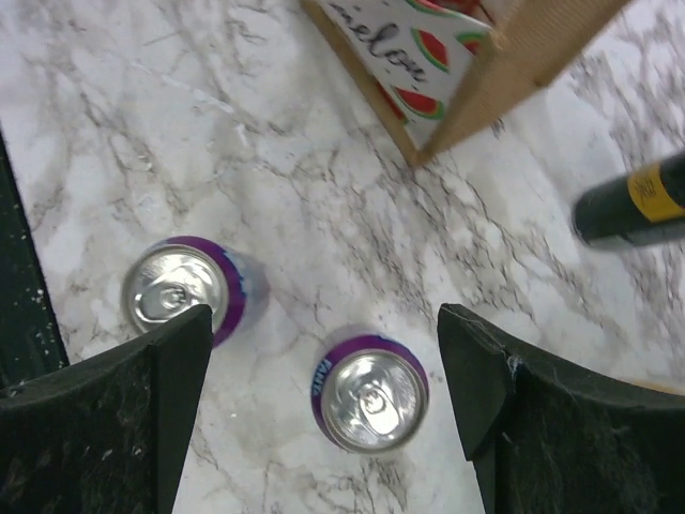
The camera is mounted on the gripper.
### How far is it, along the gripper's heading, from the fingertips to the canvas bag @ (536, 36)? Use a full sentence.
Counting only the direction the gripper points, the canvas bag @ (536, 36) is ahead of the jaw tips by 17.0 cm.

### How far do the fingertips need to slide left or right to match up with the silver-topped beverage can @ (369, 384)? Use a full sentence.
Seen from the wrist camera, the silver-topped beverage can @ (369, 384) is offset from the fingertips by 2.0 cm right.

### Suppose you drive the end effector forward by 20 cm. Would you still come up short of the black can @ (636, 209)? (yes/no)
No

